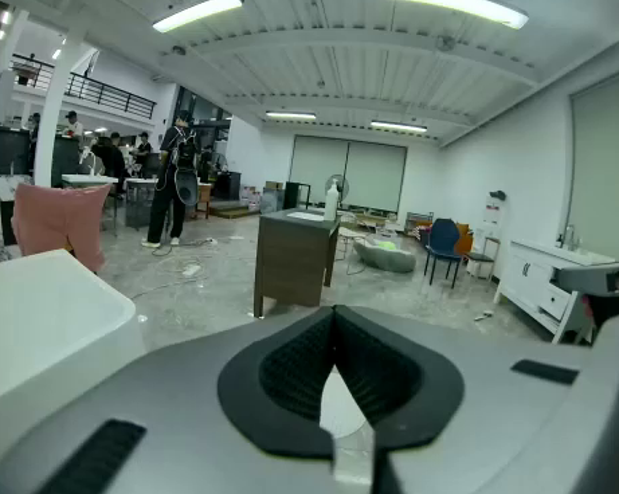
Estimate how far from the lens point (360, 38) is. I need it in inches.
Around 56.0 inches.
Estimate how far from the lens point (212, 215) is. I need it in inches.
Around 185.9 inches.
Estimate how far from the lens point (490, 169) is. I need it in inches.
Around 99.3 inches.
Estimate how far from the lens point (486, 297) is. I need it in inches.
Around 76.1 inches.
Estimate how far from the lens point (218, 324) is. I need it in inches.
Around 52.7 inches.
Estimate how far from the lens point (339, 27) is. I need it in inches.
Around 56.4 inches.
